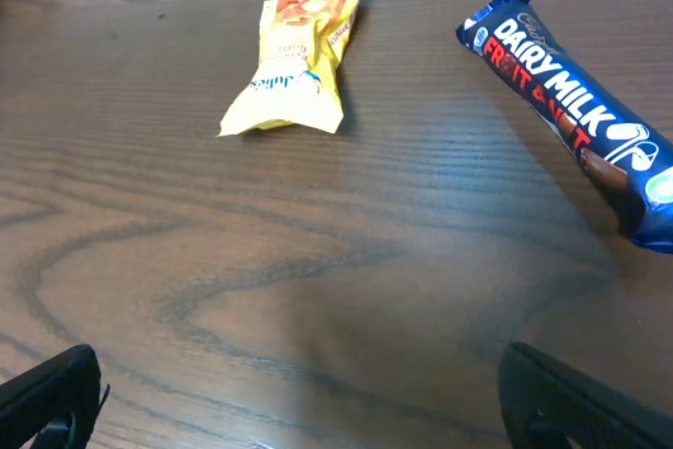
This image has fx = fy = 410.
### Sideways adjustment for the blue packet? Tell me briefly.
Best guess: 12.6 cm to the right.

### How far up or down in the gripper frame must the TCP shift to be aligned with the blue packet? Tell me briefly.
2.9 cm up relative to the gripper axis.

